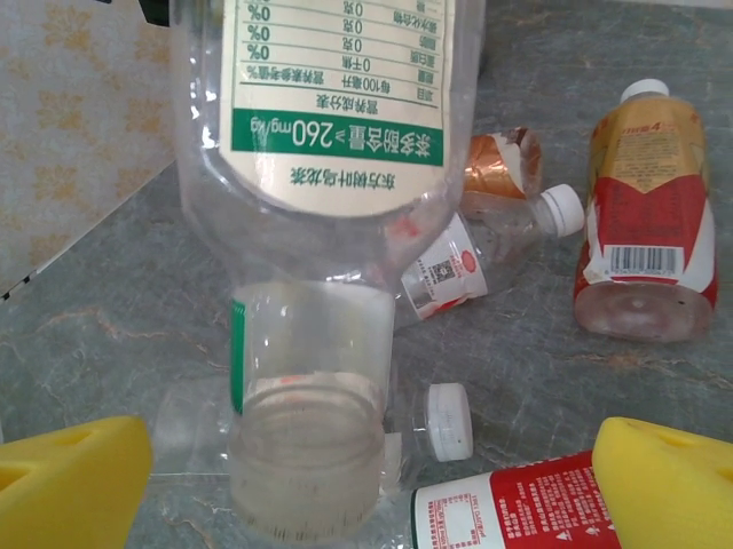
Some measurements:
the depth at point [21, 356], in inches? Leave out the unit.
17.5
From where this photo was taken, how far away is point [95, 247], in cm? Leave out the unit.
51.4
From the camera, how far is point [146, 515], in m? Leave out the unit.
0.296
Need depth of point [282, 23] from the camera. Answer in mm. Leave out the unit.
80
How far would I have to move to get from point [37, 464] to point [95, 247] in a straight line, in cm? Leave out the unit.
52.1
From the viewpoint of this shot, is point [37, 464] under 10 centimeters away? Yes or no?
Yes.
